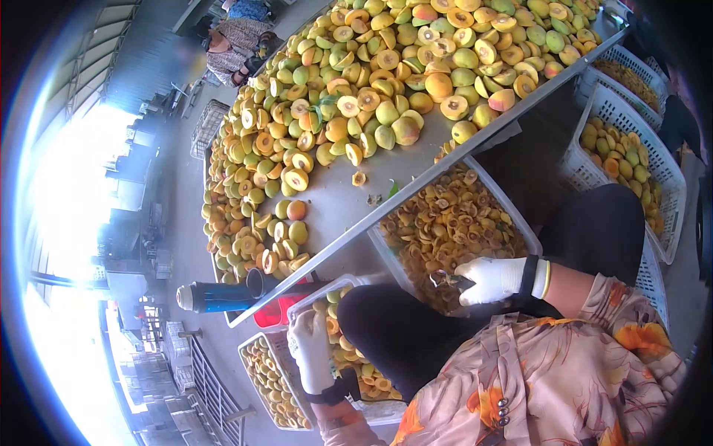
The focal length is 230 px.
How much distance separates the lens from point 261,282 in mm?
614

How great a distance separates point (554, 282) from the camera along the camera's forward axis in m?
0.236

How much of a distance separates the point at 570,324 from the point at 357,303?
15.44 inches

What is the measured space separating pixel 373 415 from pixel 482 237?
72.9cm

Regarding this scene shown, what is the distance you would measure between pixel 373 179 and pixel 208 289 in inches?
22.46

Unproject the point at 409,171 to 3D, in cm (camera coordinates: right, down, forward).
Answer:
(9.1, -12.7, 48.0)

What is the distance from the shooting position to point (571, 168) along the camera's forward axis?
18.54 inches

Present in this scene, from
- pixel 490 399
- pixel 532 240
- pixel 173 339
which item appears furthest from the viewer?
pixel 173 339

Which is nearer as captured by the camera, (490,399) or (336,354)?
(490,399)

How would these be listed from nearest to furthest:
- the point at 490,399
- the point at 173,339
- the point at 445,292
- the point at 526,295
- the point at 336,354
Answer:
the point at 490,399 < the point at 526,295 < the point at 445,292 < the point at 336,354 < the point at 173,339

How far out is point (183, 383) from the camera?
6.478 ft

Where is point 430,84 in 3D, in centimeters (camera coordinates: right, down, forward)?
(13.7, -31.4, 40.6)

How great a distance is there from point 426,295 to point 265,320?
2.436ft

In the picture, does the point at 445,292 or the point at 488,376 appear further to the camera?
the point at 445,292

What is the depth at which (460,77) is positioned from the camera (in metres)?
0.389

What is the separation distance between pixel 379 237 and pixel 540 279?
486mm

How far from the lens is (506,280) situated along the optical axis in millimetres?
286

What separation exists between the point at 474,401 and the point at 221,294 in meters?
0.681

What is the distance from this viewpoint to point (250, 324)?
137.8cm

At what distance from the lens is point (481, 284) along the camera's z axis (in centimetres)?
32.3

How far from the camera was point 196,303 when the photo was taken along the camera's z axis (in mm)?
507

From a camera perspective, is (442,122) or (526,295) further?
(442,122)

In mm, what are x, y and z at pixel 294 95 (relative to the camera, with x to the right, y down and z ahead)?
(-215, -398, 565)
